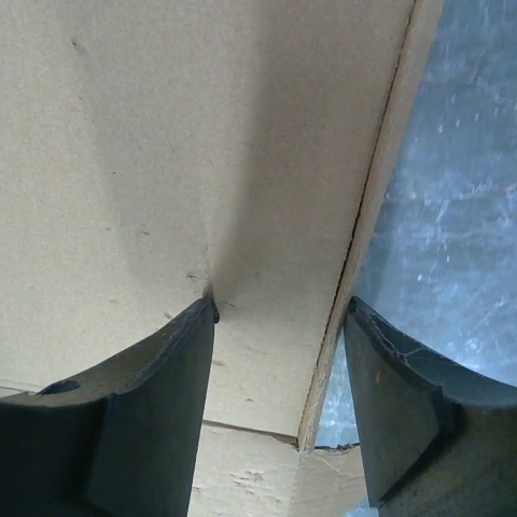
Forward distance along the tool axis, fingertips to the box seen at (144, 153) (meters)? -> 0.04 meters
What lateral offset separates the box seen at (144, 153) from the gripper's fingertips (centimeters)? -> 5 centimeters left
